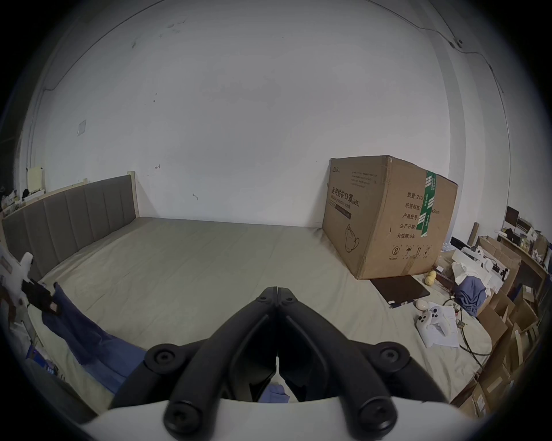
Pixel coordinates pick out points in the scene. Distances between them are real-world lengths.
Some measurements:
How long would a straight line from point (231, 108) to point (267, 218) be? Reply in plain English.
The distance is about 0.792m.
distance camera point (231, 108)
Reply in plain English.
It's about 0.888m away.
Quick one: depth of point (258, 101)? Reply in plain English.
0.878m or so.
